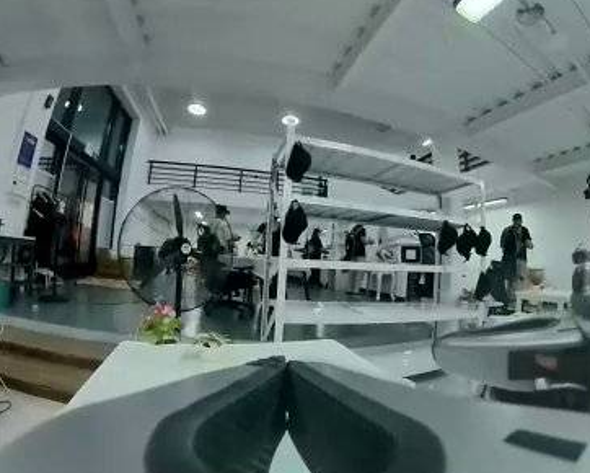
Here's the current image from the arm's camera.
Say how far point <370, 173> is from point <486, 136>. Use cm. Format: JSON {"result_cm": 233.4}
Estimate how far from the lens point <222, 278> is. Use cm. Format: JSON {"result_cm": 162.4}
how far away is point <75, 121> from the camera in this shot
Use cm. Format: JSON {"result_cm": 345.8}
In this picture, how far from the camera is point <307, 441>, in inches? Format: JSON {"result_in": 3.3}
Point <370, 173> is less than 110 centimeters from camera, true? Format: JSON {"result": false}
